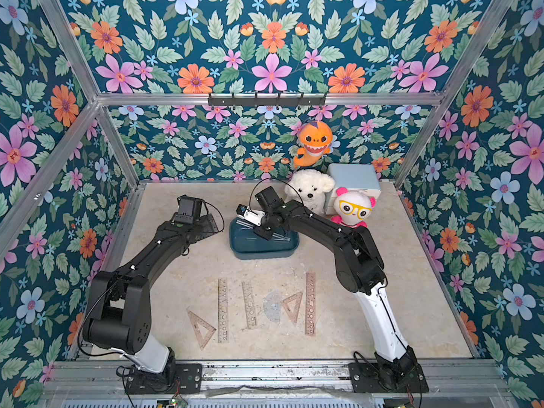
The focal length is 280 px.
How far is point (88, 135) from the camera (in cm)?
94.9
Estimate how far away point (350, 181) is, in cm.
100.2
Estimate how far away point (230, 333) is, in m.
0.834
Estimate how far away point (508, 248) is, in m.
0.744
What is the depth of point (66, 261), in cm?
84.7
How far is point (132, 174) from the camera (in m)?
1.215
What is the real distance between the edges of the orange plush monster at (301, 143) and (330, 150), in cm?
11.0
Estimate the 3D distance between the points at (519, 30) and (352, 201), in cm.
60.2
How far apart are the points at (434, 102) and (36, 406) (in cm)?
149.9
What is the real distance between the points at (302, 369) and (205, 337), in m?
0.291
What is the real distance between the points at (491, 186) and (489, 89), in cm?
27.9
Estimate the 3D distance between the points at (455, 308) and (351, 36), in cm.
93.4
